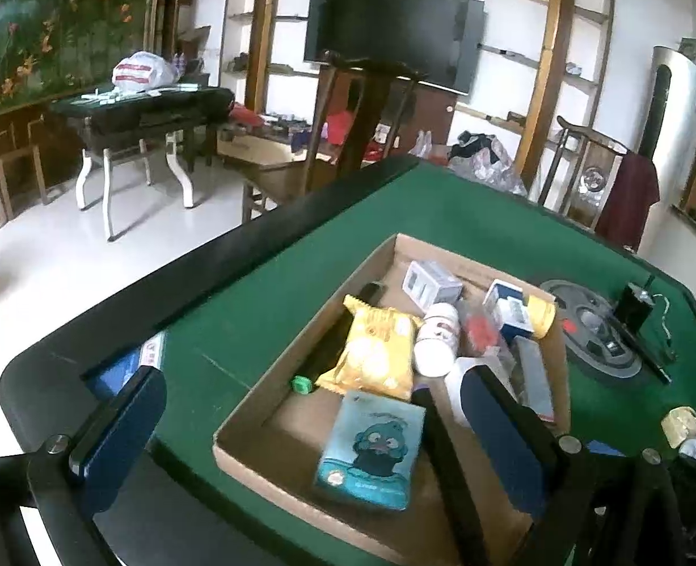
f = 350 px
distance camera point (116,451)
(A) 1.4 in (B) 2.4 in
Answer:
(B) 2.4 in
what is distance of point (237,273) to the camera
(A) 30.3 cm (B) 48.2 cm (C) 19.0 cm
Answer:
(A) 30.3 cm
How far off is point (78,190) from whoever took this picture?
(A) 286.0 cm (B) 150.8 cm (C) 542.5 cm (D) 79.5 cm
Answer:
(B) 150.8 cm
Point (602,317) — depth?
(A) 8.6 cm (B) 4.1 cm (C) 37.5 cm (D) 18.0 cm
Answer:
(C) 37.5 cm
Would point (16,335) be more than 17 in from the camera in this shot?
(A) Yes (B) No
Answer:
(A) Yes
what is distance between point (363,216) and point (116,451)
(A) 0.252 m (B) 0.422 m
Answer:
(B) 0.422 m
